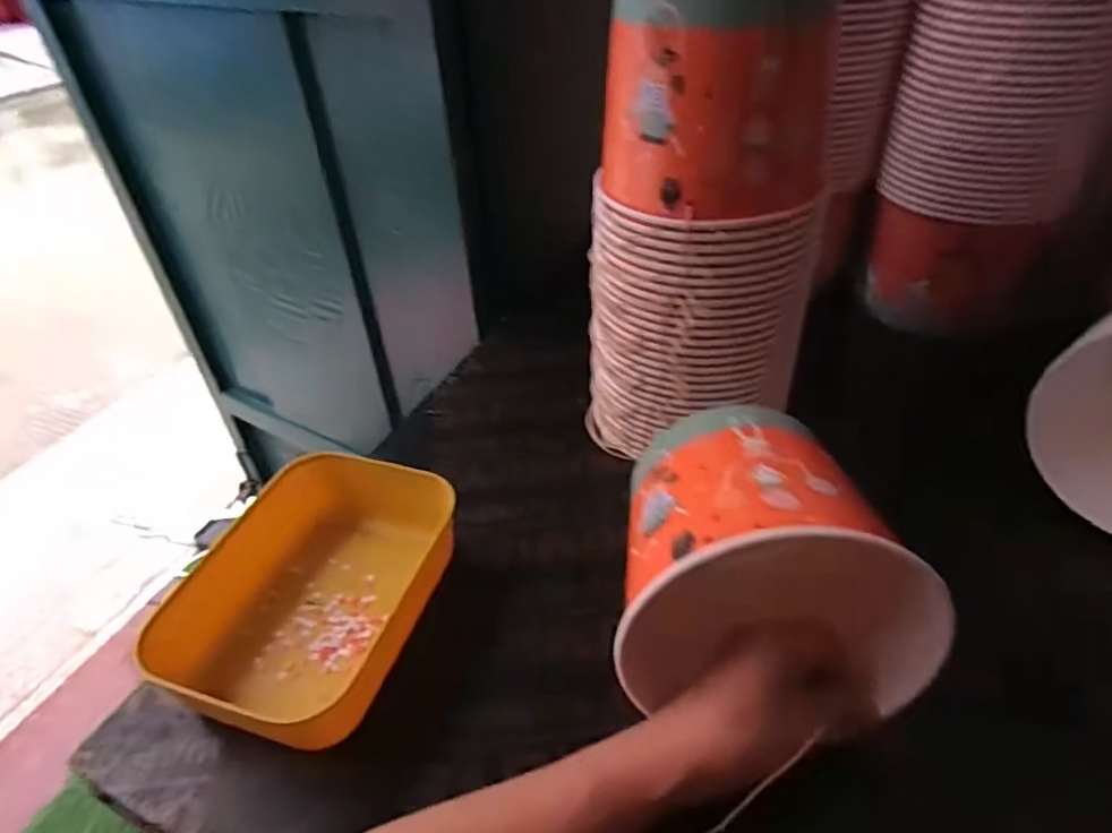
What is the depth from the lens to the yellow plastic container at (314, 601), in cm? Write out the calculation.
Edge pixels: (375, 459), (222, 724)
Actual span across the line of sight ≈ 20.1 cm
Apparent span = √((375 - 222)² + (724 - 459)²) = 306 px
Focal length ≈ 680 px
Distance = focal length · actual span / apparent span = 680 · 20.1 / 306 = 44.7 cm
